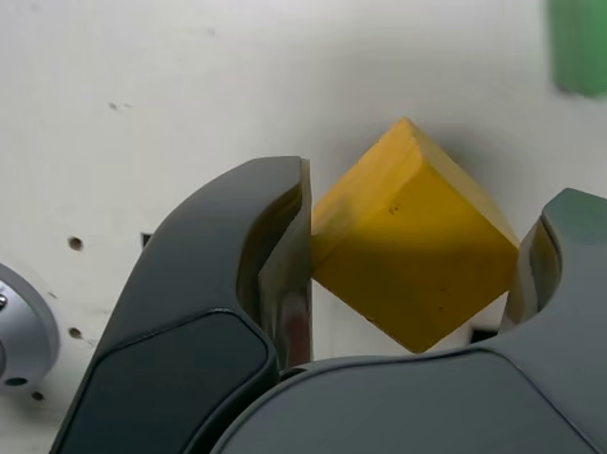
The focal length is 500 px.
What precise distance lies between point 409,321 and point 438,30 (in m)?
0.14

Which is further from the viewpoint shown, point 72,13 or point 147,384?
point 72,13

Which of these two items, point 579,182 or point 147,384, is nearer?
point 147,384

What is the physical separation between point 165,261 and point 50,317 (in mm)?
258

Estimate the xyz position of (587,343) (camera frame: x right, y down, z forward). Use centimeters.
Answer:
(3.7, 1.5, 6.5)

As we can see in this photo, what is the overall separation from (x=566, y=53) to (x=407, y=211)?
137 mm

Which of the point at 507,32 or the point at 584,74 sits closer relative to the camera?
the point at 584,74

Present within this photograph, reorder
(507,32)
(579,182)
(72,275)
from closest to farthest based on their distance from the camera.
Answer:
(507,32) → (579,182) → (72,275)

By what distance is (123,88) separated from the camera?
0.24m

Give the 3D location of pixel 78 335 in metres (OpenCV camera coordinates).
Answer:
(-0.142, 0.069, 0.311)

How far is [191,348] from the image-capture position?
0.07 meters

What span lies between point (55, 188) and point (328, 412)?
0.25 metres

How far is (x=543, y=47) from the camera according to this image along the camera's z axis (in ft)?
0.69

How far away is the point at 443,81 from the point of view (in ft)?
0.72

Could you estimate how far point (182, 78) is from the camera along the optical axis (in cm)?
23.1

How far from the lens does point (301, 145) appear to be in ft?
0.79

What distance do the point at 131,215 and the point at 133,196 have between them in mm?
12

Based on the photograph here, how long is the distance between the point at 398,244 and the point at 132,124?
178 mm

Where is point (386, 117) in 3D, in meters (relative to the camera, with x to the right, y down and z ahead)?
(0.038, -0.050, 0.229)

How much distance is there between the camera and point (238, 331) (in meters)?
0.07

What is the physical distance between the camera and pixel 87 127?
0.812ft

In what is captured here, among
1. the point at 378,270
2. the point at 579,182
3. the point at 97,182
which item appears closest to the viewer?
the point at 378,270

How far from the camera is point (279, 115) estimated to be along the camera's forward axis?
0.23m
